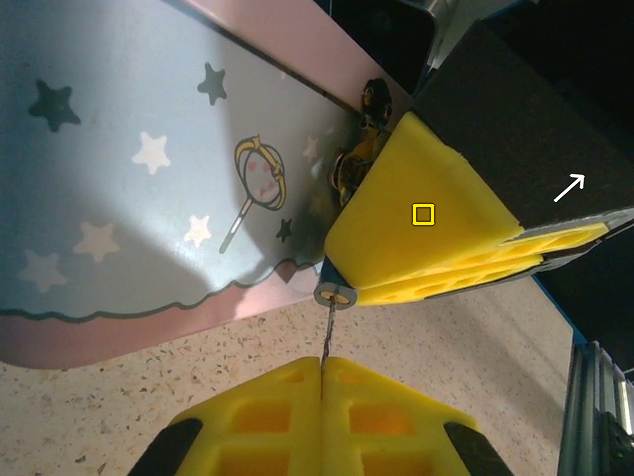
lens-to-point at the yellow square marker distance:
8.5 cm.
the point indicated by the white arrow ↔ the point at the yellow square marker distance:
3.1 cm.
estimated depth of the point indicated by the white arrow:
7.2 cm.
